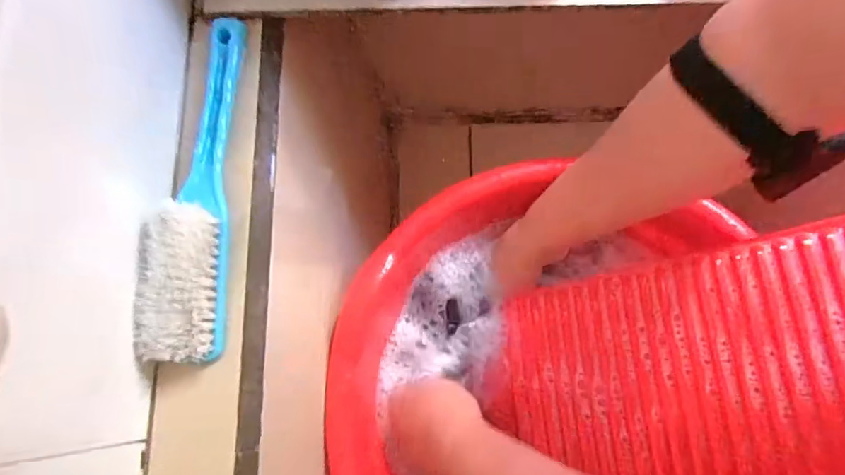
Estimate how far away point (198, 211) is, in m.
0.288
